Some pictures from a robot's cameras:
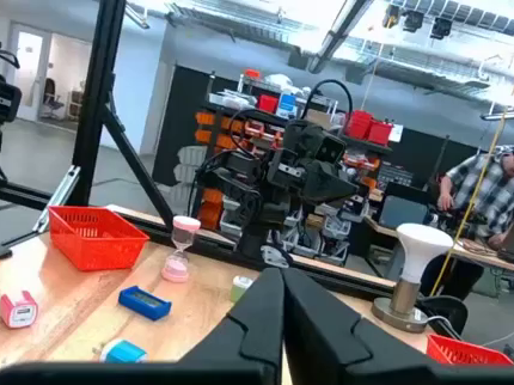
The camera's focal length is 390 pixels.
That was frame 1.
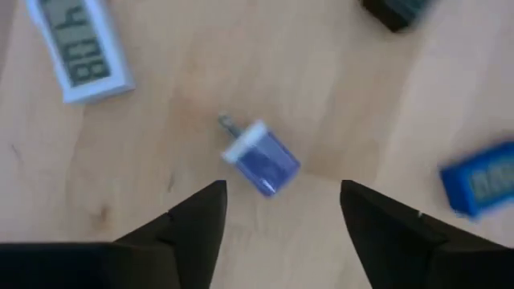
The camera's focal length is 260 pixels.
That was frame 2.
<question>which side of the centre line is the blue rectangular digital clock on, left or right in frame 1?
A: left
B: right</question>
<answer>A: left</answer>
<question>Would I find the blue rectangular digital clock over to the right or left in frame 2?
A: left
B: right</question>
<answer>B: right</answer>
